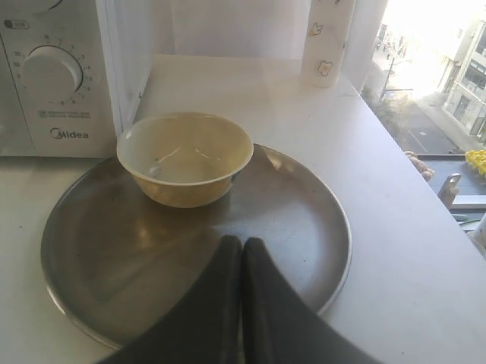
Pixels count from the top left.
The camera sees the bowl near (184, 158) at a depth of 42.1 cm.
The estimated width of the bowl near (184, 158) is 12.2 cm.
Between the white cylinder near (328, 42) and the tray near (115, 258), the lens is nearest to the tray.
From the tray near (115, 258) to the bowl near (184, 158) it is 14.2 cm.
